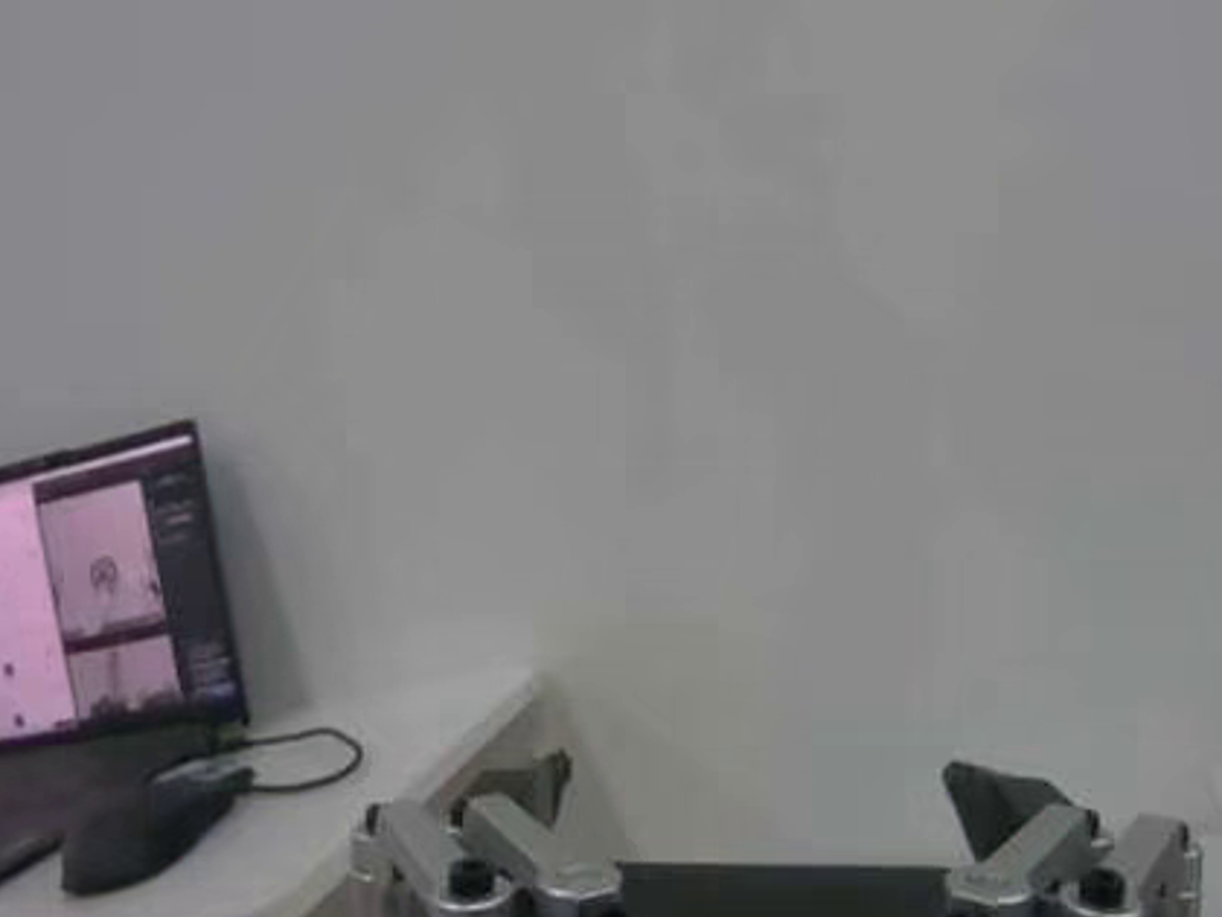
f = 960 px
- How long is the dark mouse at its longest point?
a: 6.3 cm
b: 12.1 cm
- b
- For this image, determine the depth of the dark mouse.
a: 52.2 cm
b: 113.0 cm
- a
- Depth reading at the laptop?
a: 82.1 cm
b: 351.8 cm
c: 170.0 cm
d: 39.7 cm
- a
